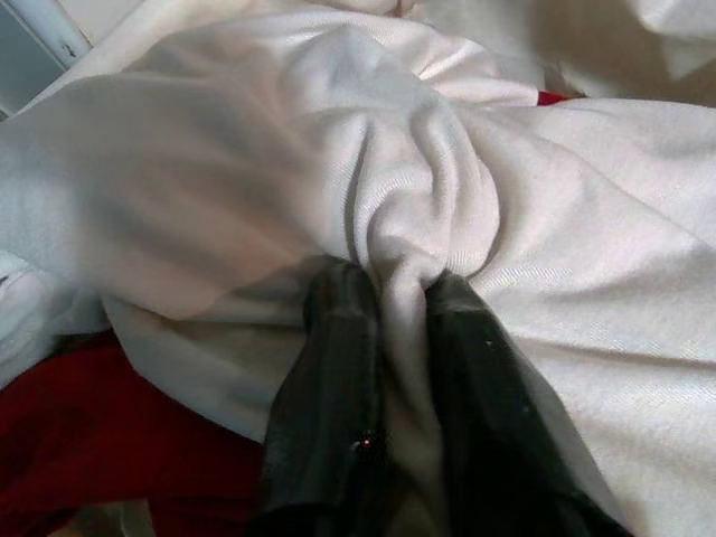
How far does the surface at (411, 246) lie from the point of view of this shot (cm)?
It's roughly 9.1 cm from the lens.

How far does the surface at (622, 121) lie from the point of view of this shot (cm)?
It's roughly 13.2 cm from the lens.

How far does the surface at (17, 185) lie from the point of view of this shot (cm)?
It's roughly 9.9 cm from the lens.

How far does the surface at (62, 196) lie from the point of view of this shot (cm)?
It's roughly 9.9 cm from the lens.

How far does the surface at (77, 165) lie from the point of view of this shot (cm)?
It's roughly 10.1 cm from the lens.

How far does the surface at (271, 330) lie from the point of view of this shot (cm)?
It's roughly 9.3 cm from the lens.

